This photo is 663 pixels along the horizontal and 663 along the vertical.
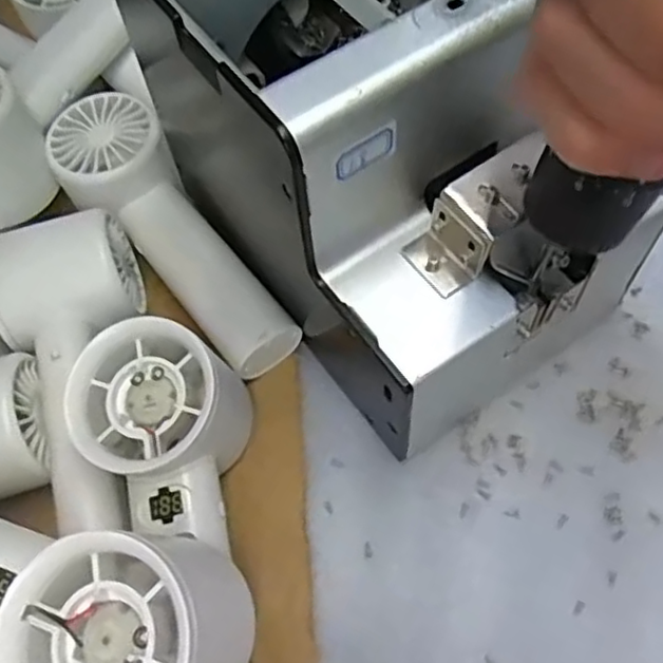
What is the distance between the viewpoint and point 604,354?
308 mm

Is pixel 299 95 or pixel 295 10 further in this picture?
pixel 295 10

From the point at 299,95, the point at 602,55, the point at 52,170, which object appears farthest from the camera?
the point at 52,170

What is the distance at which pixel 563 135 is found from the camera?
0.170 m

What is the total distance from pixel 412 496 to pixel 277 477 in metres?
0.056

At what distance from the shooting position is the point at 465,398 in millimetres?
299

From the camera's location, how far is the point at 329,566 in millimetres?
271

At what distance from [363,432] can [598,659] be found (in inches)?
4.76

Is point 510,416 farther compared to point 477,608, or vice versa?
point 510,416

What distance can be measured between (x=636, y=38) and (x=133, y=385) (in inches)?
7.90

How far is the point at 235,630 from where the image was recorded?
0.224m

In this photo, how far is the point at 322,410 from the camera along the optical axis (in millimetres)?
303

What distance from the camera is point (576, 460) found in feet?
0.936

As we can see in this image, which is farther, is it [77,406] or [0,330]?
[0,330]

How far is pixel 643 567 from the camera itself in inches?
10.43

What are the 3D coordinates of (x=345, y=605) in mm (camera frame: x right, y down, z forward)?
(5, 104, 265)

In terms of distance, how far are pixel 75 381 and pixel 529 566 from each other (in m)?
0.185

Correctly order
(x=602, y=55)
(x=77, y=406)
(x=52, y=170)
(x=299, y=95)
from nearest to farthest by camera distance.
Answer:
(x=602, y=55) → (x=299, y=95) → (x=77, y=406) → (x=52, y=170)

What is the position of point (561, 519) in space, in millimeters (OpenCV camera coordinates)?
(90, 74, 274)

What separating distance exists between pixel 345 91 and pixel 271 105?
0.021 m

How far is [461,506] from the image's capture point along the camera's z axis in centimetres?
28.1

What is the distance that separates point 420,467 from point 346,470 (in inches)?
1.21

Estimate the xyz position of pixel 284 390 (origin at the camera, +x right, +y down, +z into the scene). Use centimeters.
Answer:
(-2.1, 2.6, 30.6)
